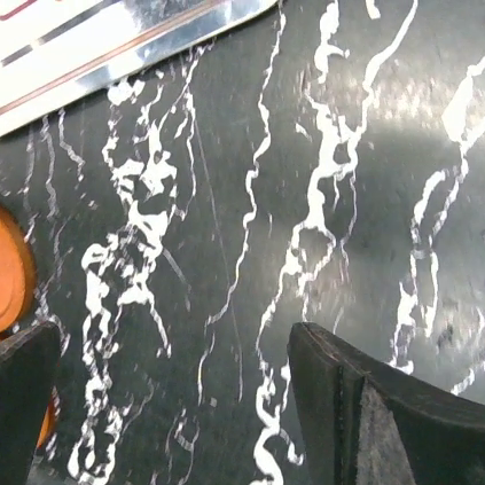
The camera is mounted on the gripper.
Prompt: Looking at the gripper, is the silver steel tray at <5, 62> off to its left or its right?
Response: left

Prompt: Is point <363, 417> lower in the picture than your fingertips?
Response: yes

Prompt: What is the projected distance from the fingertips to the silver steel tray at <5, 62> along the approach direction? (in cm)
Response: 21.5 cm

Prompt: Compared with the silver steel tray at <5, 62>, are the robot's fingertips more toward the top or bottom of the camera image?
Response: bottom

